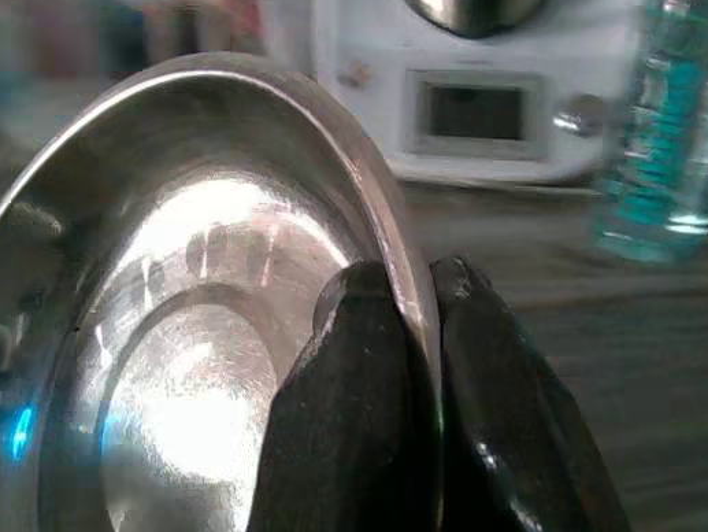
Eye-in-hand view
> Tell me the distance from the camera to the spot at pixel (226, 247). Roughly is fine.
Approx. 15 cm.
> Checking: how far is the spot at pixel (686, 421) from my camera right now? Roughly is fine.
Approx. 22 cm.
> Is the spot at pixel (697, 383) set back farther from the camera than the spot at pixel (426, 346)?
Yes.
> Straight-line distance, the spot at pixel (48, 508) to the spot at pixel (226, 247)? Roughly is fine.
Approx. 9 cm.
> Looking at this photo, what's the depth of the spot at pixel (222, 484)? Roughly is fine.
Approx. 13 cm.
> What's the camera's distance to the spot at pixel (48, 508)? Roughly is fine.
Approx. 16 cm.
